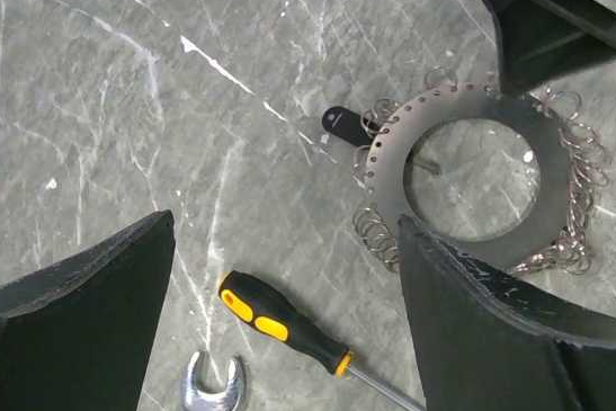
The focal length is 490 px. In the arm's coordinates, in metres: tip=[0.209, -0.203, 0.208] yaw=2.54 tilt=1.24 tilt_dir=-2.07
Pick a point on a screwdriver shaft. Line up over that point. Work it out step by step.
Screwdriver shaft: pixel (373, 382)
Where the gripper would land: (380, 286)
Gap right in the picture ≈ -0.007 m
Gap up in the picture ≈ -0.059 m
Picture right, in the arm's axes = (cos(yaw), sin(yaw)) = (cos(2.54), sin(2.54)) = (-0.824, 0.566)
Picture up, in the arm's axes = (-sin(yaw), cos(yaw)) = (-0.566, -0.824)
Move = gap right × picture right + gap up × picture up = -0.007 × (-0.824, 0.566) + (-0.059) × (-0.566, -0.824) = (0.039, 0.045) m
Goal = tip + move = (0.209, -0.203) + (0.039, 0.045) = (0.248, -0.158) m
Distance to move = √(0.039² + 0.045²) = 0.060 m
Lined up already (within 0.02 m)? 0.060 ≥ 0.02, so no
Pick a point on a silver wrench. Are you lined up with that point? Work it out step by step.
Silver wrench: pixel (207, 408)
Where the gripper would land: (380, 286)
Gap right in the picture ≈ -0.122 m
Gap up in the picture ≈ -0.080 m
Picture right, in the arm's axes = (cos(yaw), sin(yaw)) = (cos(2.54), sin(2.54)) = (-0.824, 0.566)
Picture up, in the arm's axes = (-sin(yaw), cos(yaw)) = (-0.566, -0.824)
Move = gap right × picture right + gap up × picture up = -0.122 × (-0.824, 0.566) + (-0.080) × (-0.566, -0.824) = (0.146, -0.003) m
Goal = tip + move = (0.209, -0.203) + (0.146, -0.003) = (0.355, -0.206) m
Distance to move = √(0.146² + (-0.003)²) = 0.146 m
Lined up (within 0.02 m)? 0.146 ≥ 0.02, so no
